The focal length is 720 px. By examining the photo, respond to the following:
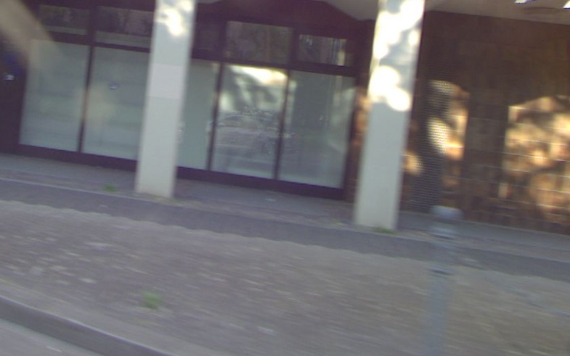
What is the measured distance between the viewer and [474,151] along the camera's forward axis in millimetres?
12739

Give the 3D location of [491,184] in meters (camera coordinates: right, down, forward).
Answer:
(3.41, 0.08, 12.78)

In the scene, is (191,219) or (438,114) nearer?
(191,219)

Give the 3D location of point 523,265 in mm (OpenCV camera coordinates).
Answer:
(2860, 1002, 9411)

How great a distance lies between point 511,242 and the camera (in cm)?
1109

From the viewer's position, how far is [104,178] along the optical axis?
1166 centimetres

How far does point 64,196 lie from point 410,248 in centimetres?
453

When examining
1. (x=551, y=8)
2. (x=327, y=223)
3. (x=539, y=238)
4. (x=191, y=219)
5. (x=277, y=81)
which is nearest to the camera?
(x=191, y=219)

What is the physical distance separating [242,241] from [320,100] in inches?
206

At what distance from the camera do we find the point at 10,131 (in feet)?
41.7

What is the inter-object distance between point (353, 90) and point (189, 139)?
9.94 ft

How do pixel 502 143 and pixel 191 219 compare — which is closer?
pixel 191 219

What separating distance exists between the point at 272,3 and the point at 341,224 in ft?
14.3

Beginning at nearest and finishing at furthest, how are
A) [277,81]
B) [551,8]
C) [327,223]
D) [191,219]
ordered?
[191,219] < [327,223] < [551,8] < [277,81]

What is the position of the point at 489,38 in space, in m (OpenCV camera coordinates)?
(3.39, -2.29, 12.59)

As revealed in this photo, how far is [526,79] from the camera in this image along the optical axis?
498 inches

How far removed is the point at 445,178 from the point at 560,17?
3.07m

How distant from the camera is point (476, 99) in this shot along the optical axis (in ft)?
41.5

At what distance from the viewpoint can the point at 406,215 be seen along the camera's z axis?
1252 centimetres

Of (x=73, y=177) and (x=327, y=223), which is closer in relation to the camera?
(x=327, y=223)

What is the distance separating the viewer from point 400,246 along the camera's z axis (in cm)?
931

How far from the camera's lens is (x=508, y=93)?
41.5ft

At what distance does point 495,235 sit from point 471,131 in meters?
1.87
